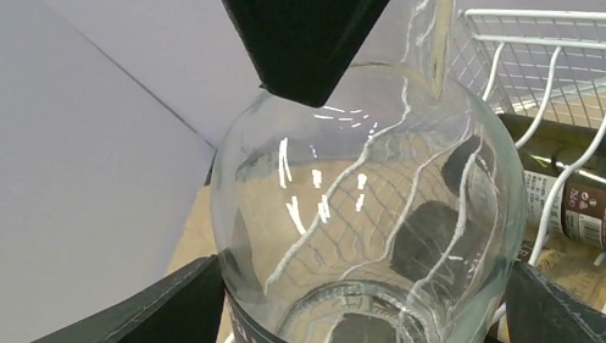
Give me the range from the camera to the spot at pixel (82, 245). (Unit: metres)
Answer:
0.574 m
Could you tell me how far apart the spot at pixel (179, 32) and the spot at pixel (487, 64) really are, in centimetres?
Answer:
34.6 cm
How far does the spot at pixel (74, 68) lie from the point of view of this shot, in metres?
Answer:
0.608 m
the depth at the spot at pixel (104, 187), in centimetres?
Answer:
60.7 cm
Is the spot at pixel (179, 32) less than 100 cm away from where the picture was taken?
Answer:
yes
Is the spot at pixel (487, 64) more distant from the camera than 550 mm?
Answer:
no
